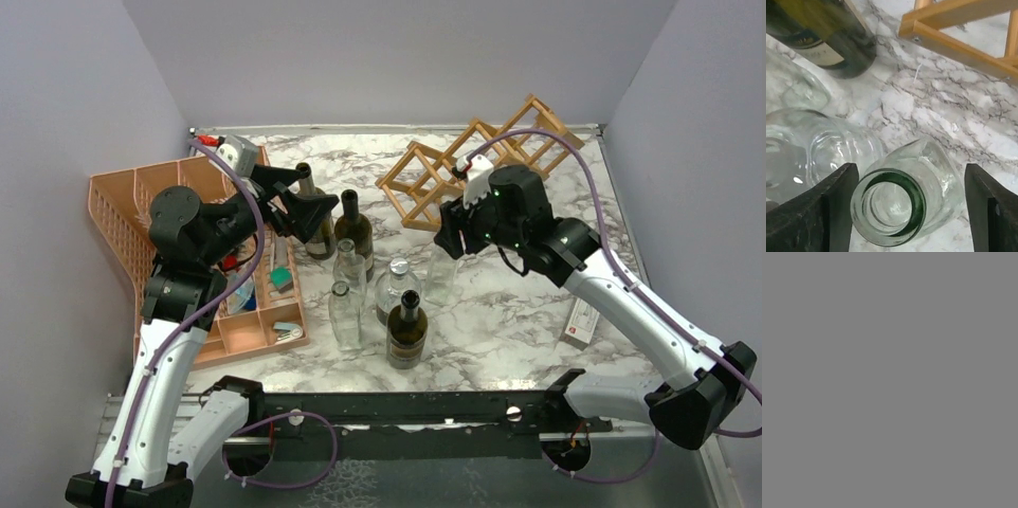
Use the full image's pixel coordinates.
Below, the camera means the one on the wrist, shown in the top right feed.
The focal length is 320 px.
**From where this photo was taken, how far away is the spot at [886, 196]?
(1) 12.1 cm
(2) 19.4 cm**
(1)

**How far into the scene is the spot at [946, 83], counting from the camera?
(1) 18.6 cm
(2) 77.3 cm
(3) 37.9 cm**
(3)

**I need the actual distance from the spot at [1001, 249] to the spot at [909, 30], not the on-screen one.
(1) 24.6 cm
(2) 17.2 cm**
(2)

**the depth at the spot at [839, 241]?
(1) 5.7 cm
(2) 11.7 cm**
(2)

